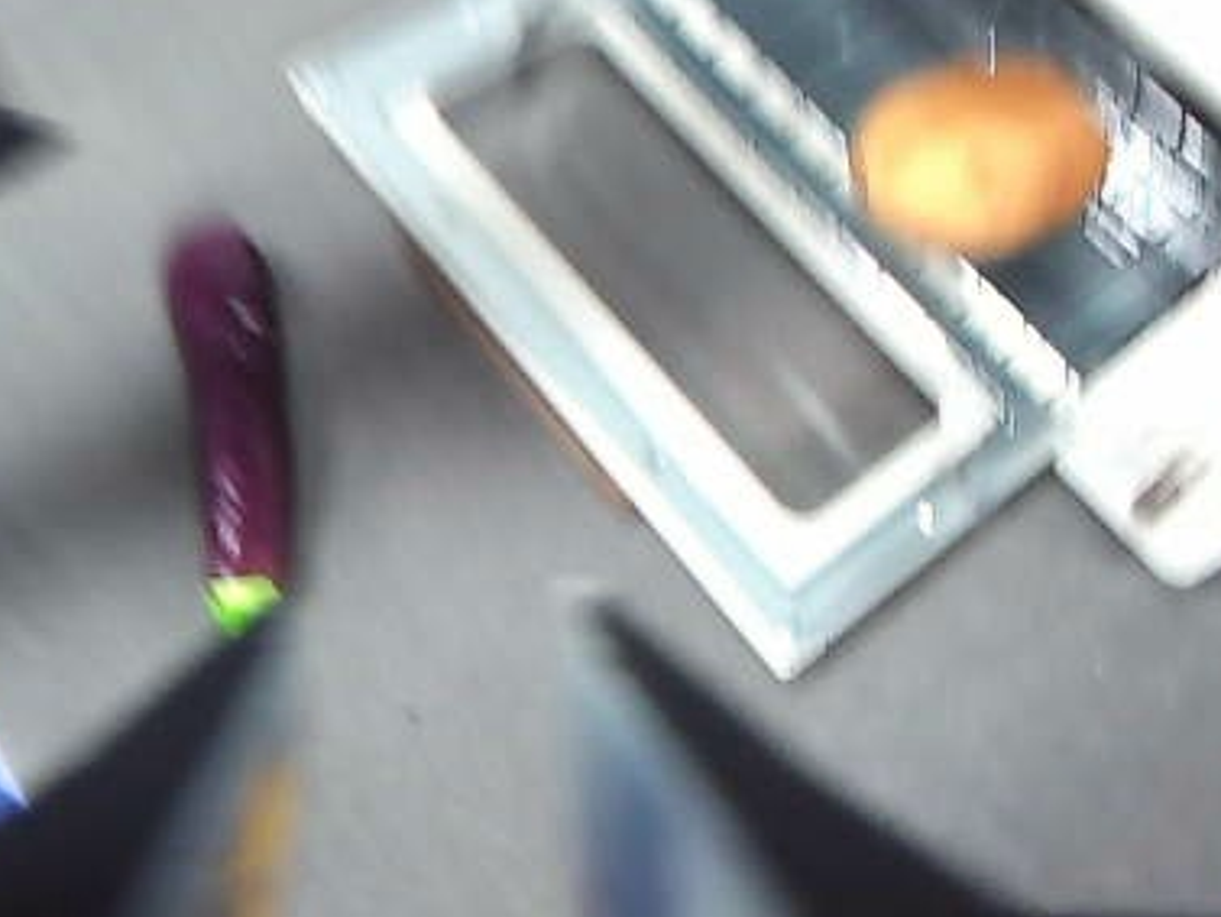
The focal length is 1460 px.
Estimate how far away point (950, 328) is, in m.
0.580
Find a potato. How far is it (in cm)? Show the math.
Position in the image: (973, 153)
Edges: (859, 189), (1101, 129)
Apparent size = sqrt((1101 - 859)^2 + (189 - 129)^2) = 249 px
True size: about 8.2 cm
Depth = focal length * true size / apparent size = 1460 * 8.2 / 249 = 48.1 cm
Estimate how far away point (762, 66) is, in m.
0.606
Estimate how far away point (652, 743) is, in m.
0.099
